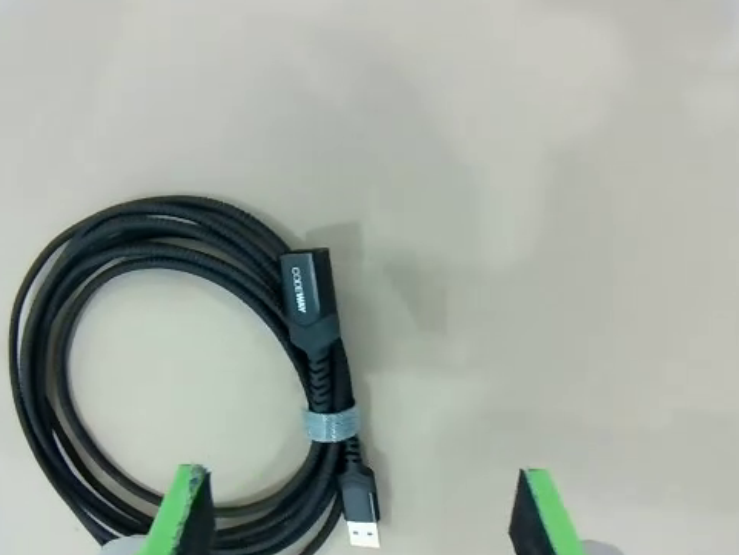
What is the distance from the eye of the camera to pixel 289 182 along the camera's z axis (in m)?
0.190

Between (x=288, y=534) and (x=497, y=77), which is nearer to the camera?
(x=497, y=77)

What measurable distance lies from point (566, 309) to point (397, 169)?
0.077 m

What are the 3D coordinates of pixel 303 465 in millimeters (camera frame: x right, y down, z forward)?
(-24, 70, 198)

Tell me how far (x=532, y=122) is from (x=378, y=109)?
5.2cm

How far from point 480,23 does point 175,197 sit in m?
0.124

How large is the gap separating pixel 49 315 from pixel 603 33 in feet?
0.777

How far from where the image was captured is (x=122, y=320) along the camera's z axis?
8.06 inches

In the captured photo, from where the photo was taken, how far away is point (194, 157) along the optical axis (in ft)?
0.629

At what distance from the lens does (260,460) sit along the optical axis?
0.208m

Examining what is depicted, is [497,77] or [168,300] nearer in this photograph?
[497,77]

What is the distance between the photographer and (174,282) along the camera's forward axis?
20.0cm

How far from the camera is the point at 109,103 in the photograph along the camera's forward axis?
0.191 metres

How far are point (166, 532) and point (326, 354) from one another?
0.302ft

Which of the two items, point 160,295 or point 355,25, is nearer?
point 355,25

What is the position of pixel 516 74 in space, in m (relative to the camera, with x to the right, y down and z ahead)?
(0.050, -0.070, 0.177)

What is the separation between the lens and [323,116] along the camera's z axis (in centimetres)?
18.6

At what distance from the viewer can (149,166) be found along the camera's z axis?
0.636 ft

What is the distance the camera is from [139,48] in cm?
18.7

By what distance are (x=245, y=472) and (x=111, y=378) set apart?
0.068 metres

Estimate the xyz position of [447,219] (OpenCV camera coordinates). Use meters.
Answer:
(0.027, -0.020, 0.188)
